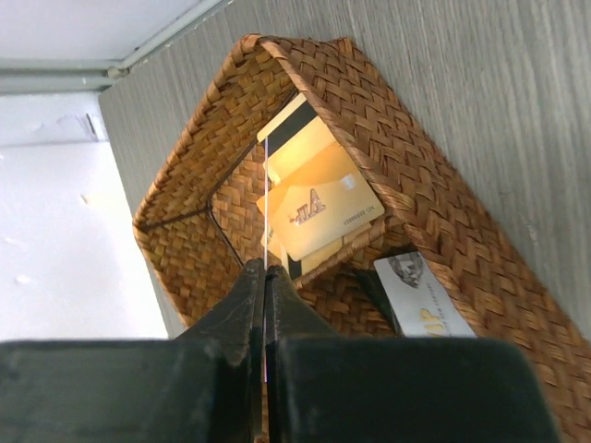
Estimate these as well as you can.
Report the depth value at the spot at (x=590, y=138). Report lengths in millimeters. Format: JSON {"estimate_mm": 180}
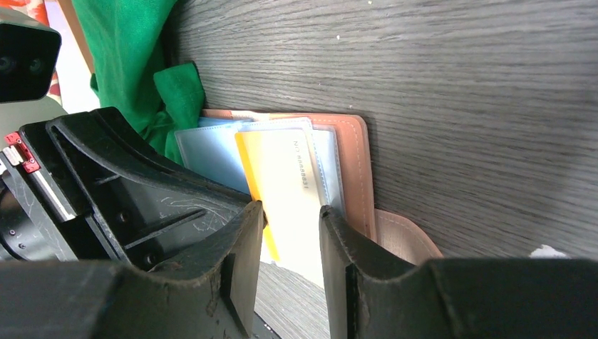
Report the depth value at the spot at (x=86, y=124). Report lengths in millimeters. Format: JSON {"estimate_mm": 164}
